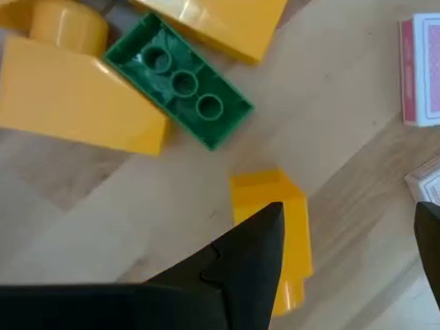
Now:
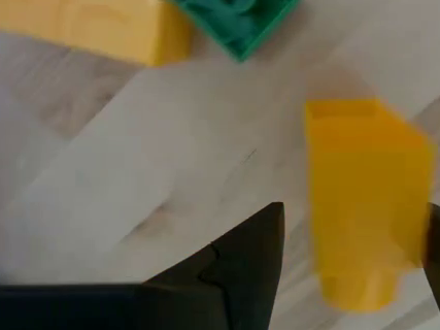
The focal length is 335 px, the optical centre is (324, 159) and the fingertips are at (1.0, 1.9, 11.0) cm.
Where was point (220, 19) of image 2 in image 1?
[198, 124]
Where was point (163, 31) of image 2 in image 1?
[163, 134]
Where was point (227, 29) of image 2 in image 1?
[202, 131]
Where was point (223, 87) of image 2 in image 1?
[193, 166]
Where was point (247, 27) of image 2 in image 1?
[215, 129]
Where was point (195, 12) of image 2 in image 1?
[182, 121]
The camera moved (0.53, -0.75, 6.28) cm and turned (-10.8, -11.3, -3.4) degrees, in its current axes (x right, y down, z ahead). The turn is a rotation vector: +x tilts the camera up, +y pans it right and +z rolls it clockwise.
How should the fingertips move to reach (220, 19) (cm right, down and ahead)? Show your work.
Match in image 1: (198, 124)
Lens distortion: small
With the camera's turn undone = (198, 124) rotated by (10.8, 11.3, 3.4) degrees = (270, 56)
Shift in x = 270 − 220 = 50 px
Pixels from centre = 270 − 324 = -54 px
Depth = (focal length × move right − pixels from centre × move ahead) ÷ shift = (335 × 0.53 − (-54) × 6.28) ÷ 50 = (177.55 − (-339.12)) ÷ 50 = 516.67 ÷ 50 = 10.3 cm
Right of the camera = (x − centre x) × depth ÷ focal length = (220 − 324) × 10.3 ÷ 335 = -3.2 cm
Down from the camera = (y − centre y) × depth ÷ focal length = (19 − 159) × 10.3 ÷ 335 = -4.3 cm
Offset = (right, down, depth) − fingertips = (-3.2, -4.3, 10.3) − (1.0, 1.9, 11.0) = (-4.2, -6.2, -0.7) cm
Between the fingers? no
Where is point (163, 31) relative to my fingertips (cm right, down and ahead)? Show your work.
Match in image 1: (163, 134)
Lens distortion: small
With the camera's turn undone = (163, 134) rotated by (10.8, 11.3, 3.4) degrees = (238, 65)
Shift in x = 238 − 163 = 75 px
Pixels from centre = 238 − 324 = -86 px
Depth = (focal length × move right − pixels from centre × move ahead) ÷ shift = (335 × 0.53 − (-86) × 6.28) ÷ 75 = (177.55 − (-540.08)) ÷ 75 = 717.63 ÷ 75 = 9.6 cm
Right of the camera = (x − centre x) × depth ÷ focal length = (163 − 324) × 9.6 ÷ 335 = -4.6 cm
Down from the camera = (y − centre y) × depth ÷ focal length = (31 − 159) × 9.6 ÷ 335 = -3.7 cm
Offset = (right, down, depth) − fingertips = (-4.6, -3.7, 9.6) − (1.0, 1.9, 11.0) = (-5.6, -5.6, -1.4) cm
Between the fingers? no
